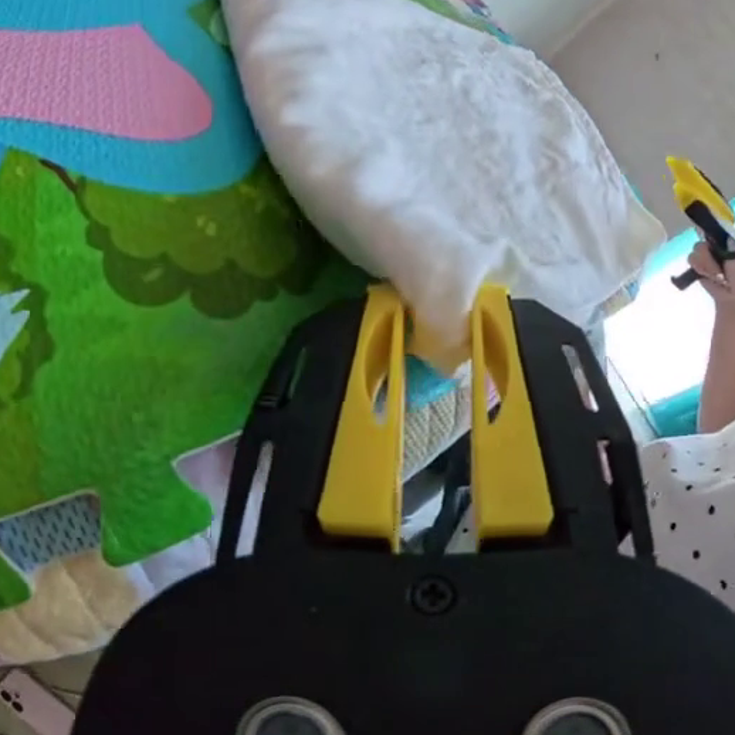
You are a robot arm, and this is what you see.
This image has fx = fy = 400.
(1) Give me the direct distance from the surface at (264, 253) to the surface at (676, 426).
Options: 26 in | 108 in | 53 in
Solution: 108 in
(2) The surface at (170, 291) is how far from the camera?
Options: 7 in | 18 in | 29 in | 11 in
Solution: 7 in
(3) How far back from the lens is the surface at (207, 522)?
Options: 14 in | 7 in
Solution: 7 in
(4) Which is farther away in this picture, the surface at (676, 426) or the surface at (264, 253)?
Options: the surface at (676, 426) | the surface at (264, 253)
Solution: the surface at (676, 426)
